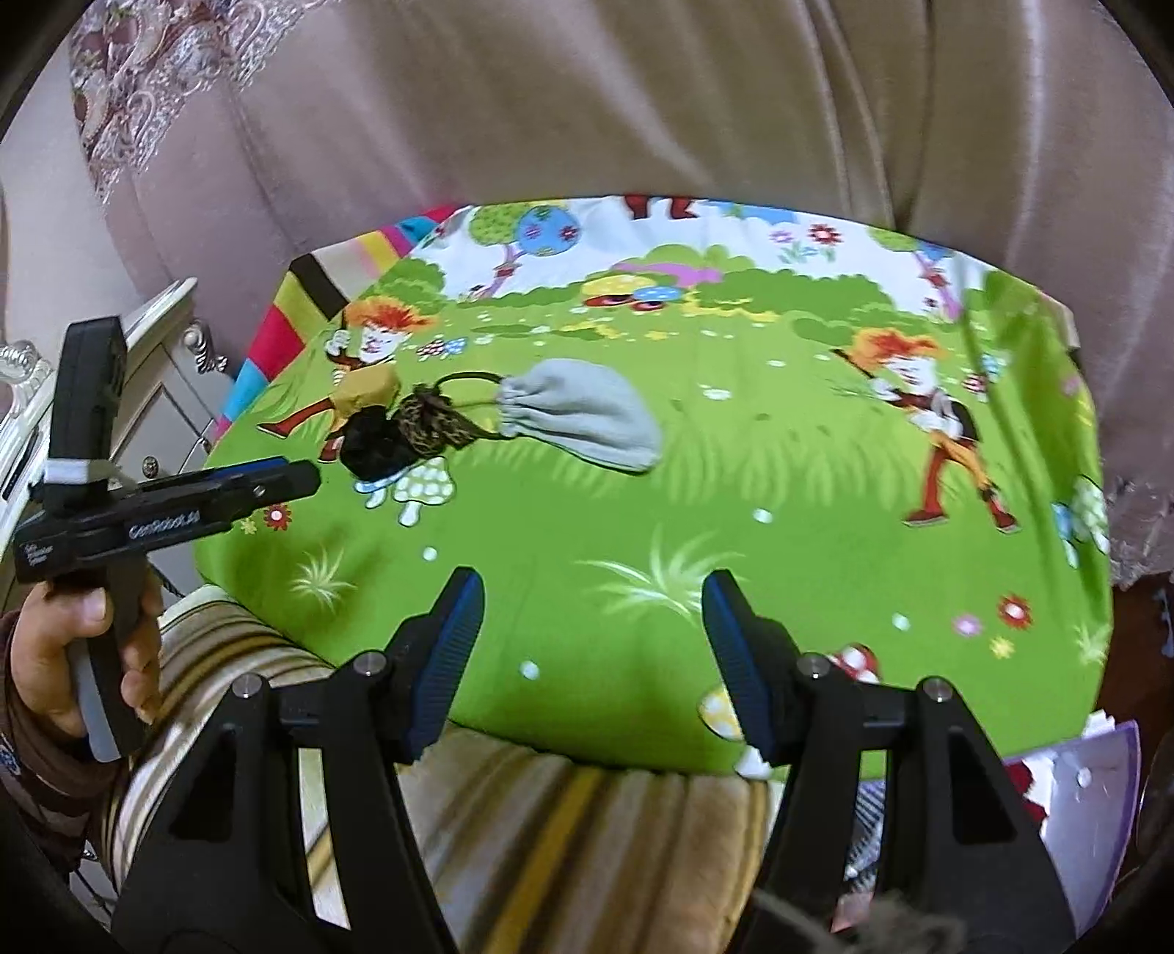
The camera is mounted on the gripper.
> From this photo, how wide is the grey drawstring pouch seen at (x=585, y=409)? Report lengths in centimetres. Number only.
7.2
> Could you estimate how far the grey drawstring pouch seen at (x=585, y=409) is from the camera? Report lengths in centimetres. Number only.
33.6
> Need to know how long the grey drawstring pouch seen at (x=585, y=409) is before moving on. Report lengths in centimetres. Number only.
13.3
